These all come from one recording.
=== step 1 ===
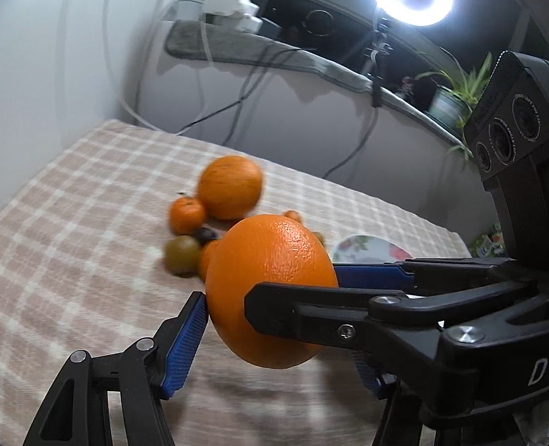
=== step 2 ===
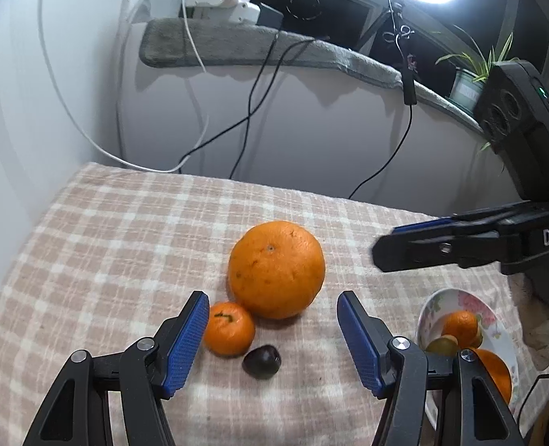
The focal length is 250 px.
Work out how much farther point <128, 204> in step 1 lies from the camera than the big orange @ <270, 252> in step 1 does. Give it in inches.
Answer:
5.0 inches.
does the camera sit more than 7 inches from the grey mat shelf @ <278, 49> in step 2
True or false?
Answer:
True.
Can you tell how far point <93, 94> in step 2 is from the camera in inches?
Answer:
9.7 inches.
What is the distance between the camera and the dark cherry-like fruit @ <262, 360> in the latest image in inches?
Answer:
5.5 inches.
